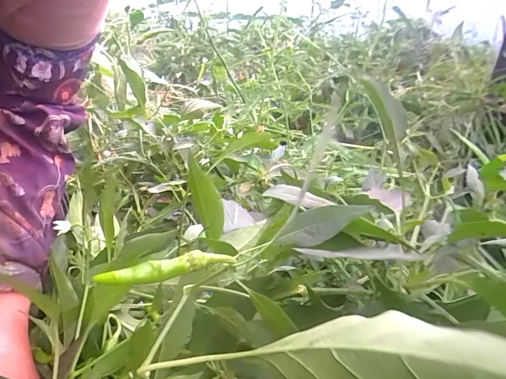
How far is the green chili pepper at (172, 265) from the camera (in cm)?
15.3
